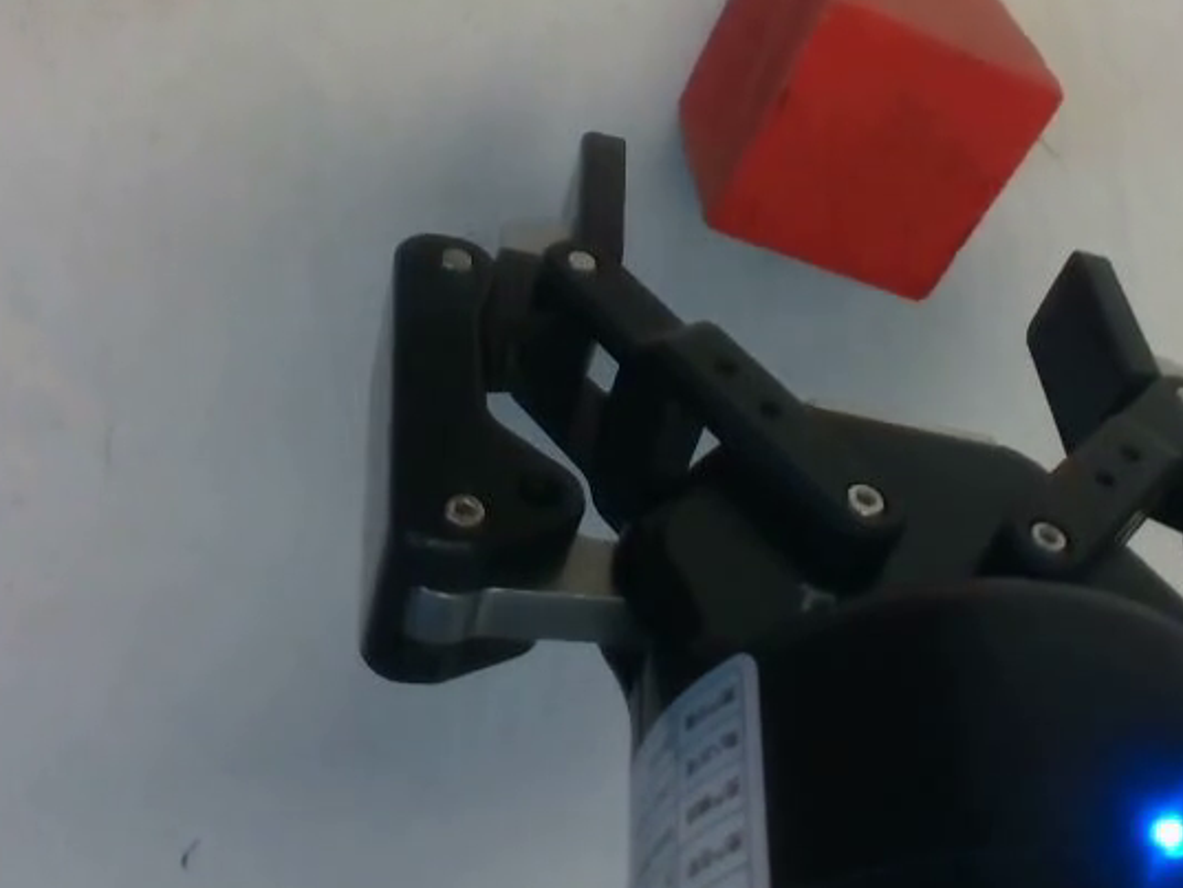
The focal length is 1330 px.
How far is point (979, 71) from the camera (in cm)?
23.4
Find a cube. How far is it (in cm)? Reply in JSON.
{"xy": [871, 95], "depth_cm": 23.4}
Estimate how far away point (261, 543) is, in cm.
35.4
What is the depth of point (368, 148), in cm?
28.4
